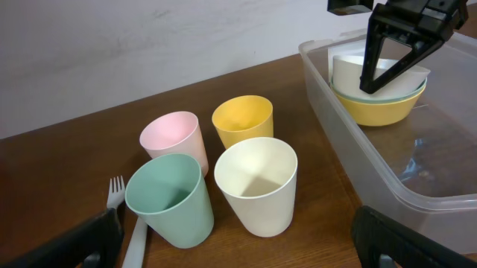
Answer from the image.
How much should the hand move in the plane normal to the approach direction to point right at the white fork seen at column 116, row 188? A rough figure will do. It's 19 centimetres to the left and 16 centimetres down.
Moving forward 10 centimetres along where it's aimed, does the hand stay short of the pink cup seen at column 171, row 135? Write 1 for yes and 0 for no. 1
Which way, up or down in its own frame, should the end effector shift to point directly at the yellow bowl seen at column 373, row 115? Move down.
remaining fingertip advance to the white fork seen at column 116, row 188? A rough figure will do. 22 centimetres ahead.
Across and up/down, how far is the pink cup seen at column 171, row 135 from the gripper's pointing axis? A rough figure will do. To center the pink cup seen at column 171, row 135 on the tool axis, the gripper moves 10 centimetres to the left and 8 centimetres down.
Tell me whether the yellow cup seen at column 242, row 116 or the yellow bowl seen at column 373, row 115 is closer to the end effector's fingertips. Closest is the yellow cup.
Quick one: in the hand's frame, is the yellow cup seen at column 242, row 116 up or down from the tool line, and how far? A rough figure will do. It's 5 centimetres down.
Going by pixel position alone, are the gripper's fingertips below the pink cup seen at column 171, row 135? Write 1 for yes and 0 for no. 1.
